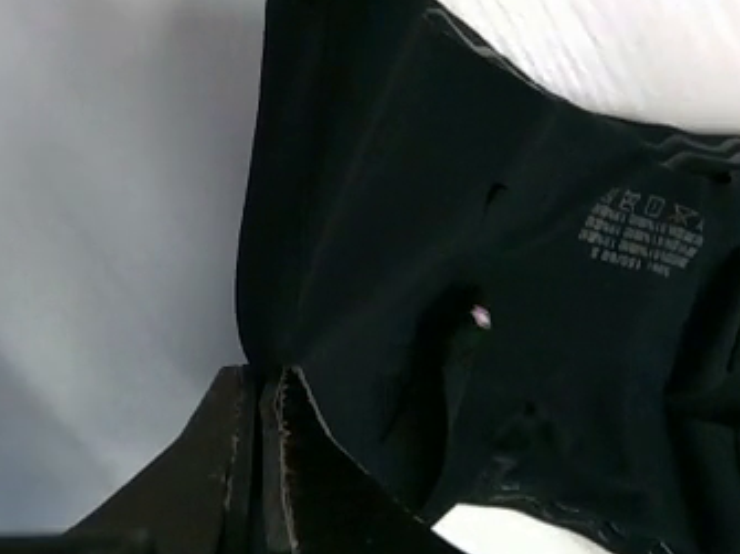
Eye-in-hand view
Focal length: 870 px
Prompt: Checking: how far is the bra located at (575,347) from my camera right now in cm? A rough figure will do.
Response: 28 cm

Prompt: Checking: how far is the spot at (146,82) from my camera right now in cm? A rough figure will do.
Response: 21 cm

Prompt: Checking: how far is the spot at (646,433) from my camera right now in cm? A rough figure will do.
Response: 30 cm

